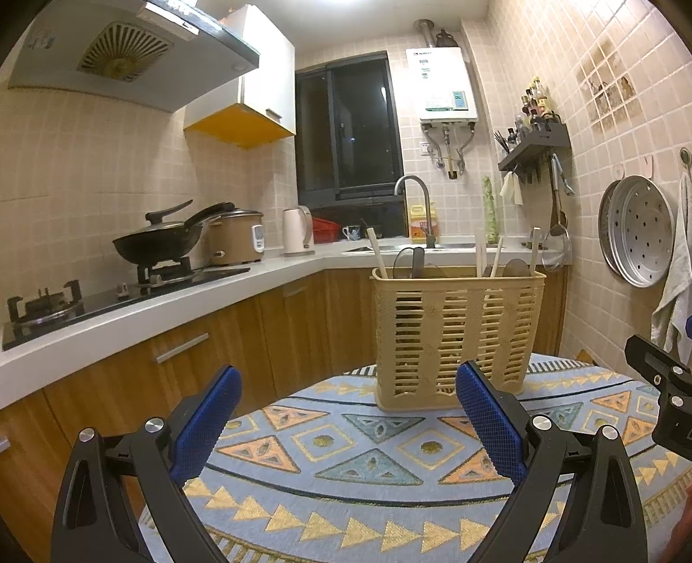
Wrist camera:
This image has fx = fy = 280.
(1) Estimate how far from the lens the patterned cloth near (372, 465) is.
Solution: Approx. 19.6 cm
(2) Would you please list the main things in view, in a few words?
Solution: Basket, utensils, patterned cloth, pan, stove, range hood, cabinets, faucet, window, water heater
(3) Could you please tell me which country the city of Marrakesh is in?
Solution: Morocco
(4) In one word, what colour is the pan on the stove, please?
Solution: Black
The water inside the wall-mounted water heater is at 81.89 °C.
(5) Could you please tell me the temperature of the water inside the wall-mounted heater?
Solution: 81.89 °C
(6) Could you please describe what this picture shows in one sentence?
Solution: A gripper's two jaws reach over a table with a patterned cloth and a slotted basket of utensils, in a tiled kitchen with a stove, counter and wooden cabinets.
